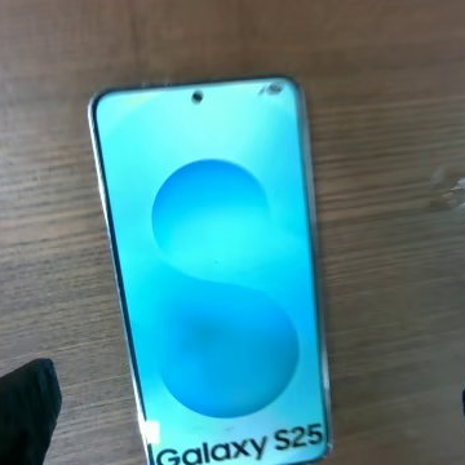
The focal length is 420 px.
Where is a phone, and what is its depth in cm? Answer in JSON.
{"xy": [203, 156], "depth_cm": 14.3}
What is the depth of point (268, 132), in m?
0.144
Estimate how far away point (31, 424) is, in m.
0.084
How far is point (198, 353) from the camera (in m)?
0.152
